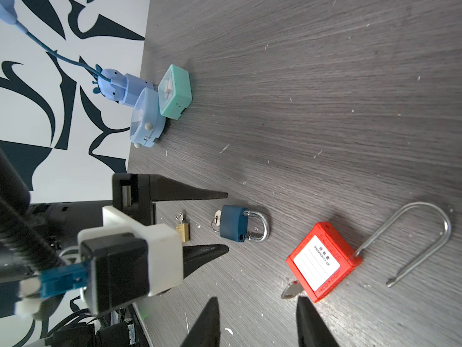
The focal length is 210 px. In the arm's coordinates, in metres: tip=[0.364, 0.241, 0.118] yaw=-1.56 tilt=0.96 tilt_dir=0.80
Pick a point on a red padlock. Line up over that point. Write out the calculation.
Red padlock: at (322, 260)
Spot straight below the gripper: (339, 274)
Gap right in the image ≈ -0.013 m
Gap up in the image ≈ 0.007 m
Image right, in the arm's axes = (cos(yaw), sin(yaw)) = (cos(-1.56), sin(-1.56)) = (0.011, -1.000)
Image up, in the arm's axes = (-sin(yaw), cos(yaw)) = (1.000, 0.011)
Move = gap right × image right + gap up × image up = -0.013 × (0.011, -1.000) + 0.007 × (1.000, 0.011) = (0.007, 0.013) m
Goal = tip + move = (0.364, 0.241) + (0.007, 0.013) = (0.371, 0.254) m
Distance to move = √(0.007² + 0.013²) = 0.015 m
Already lined up (within 0.02 m)? 0.015 < 0.02, so yes
